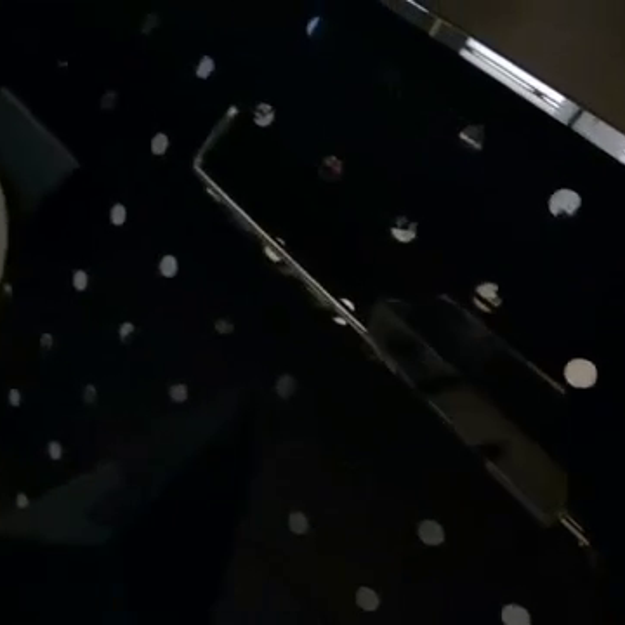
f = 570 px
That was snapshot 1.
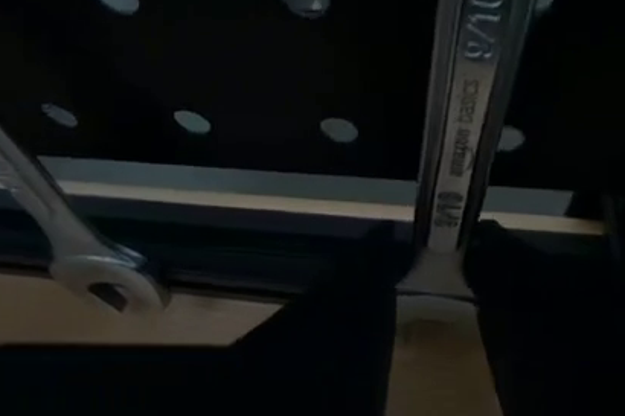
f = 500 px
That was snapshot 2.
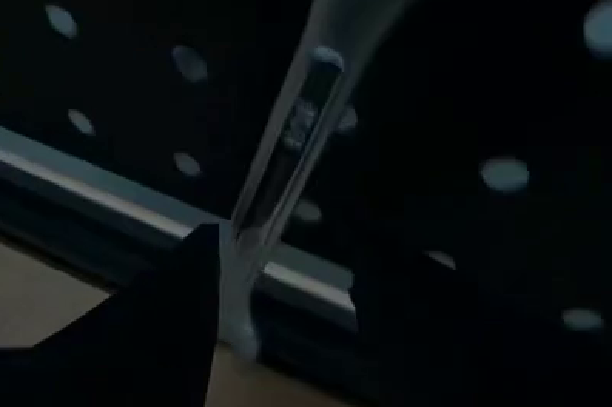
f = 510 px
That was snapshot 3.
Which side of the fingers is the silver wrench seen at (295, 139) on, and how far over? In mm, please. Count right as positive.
2

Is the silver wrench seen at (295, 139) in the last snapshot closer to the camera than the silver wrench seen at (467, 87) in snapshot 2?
No

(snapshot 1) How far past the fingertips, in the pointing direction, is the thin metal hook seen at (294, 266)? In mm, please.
83

